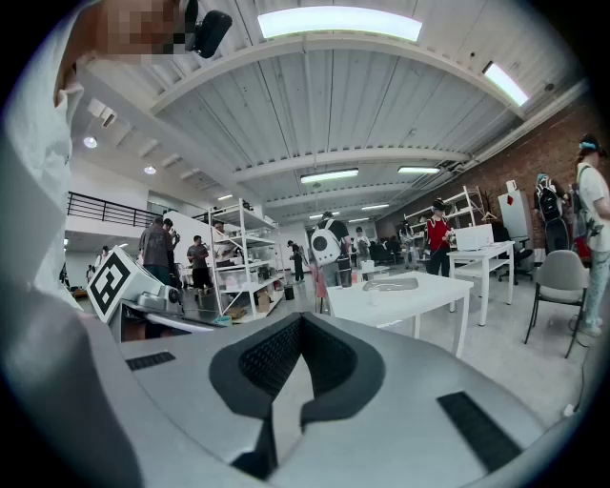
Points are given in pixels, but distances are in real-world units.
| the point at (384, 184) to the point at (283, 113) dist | 4.06 meters |
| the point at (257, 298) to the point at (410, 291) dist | 2.48 meters |
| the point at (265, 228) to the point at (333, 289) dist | 2.46 meters |
